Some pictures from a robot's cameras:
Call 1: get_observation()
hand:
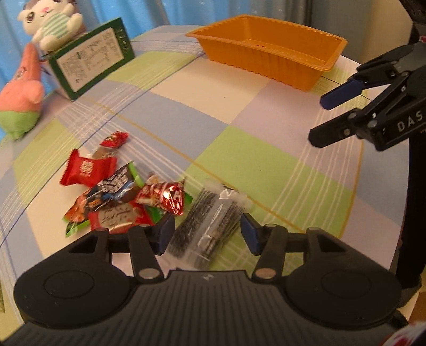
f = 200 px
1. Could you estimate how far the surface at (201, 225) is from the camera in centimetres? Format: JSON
{"value_cm": 15.7}
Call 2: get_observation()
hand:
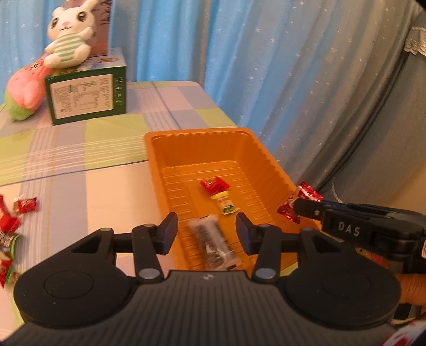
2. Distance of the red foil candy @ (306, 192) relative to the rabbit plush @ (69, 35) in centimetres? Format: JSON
{"value_cm": 53.7}
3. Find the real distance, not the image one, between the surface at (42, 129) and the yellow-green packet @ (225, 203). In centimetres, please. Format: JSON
{"value_cm": 46.3}
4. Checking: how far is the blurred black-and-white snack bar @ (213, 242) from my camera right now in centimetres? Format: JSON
{"value_cm": 25.5}
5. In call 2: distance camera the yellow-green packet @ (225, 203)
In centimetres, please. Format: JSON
{"value_cm": 31.8}
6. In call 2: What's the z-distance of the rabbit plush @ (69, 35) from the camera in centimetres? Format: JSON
{"value_cm": 28.6}
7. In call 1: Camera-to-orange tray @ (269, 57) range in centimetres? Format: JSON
{"value_cm": 25.7}
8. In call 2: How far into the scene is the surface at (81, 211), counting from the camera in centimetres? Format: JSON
{"value_cm": 26.1}
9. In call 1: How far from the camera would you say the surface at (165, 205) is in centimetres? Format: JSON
{"value_cm": 16.5}
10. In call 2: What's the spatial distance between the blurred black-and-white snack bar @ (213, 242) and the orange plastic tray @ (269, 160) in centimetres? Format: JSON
{"value_cm": 17.8}
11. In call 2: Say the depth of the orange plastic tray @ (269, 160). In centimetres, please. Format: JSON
{"value_cm": 34.5}
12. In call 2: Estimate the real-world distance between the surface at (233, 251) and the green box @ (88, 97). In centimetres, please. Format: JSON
{"value_cm": 43.9}
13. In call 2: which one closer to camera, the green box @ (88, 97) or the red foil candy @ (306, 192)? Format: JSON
{"value": "red foil candy"}
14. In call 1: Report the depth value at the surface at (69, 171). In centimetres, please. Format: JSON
{"value_cm": 19.6}
